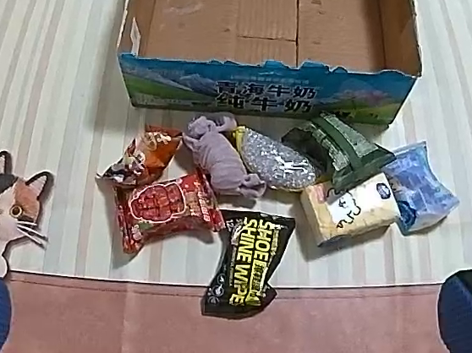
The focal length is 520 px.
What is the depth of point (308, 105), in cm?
59.4
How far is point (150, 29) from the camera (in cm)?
68.4
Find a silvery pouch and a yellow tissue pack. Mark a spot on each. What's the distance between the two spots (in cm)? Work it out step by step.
Silvery pouch: at (280, 160), depth ~ 57.0 cm
Yellow tissue pack: at (348, 215), depth ~ 52.5 cm
Difference across the image ~ 8.6 cm
Depth difference = 57.0 - 52.5 = 4.5 cm
Straight-line distance = sqrt(difference across the image**2 + depth difference**2) = sqrt(8.6**2 + 4.5**2) = 9.7 cm
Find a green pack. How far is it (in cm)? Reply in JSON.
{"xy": [339, 152], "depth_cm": 54.1}
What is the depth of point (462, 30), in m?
0.709
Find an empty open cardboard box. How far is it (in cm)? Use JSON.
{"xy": [271, 21], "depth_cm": 69.6}
